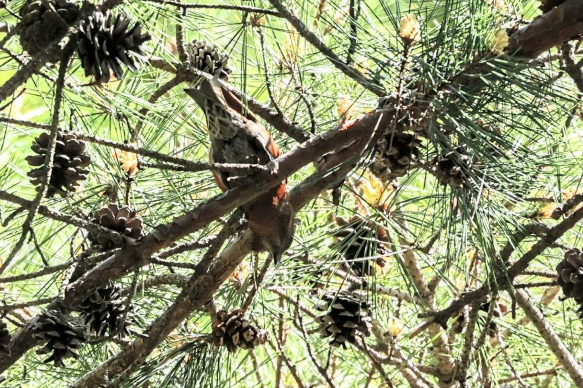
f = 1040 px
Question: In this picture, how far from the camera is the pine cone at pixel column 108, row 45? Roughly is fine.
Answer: I'd say 741 mm.

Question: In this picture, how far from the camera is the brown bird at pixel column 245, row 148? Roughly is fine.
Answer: I'd say 827 mm.

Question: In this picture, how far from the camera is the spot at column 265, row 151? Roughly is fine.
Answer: I'd say 830 mm.

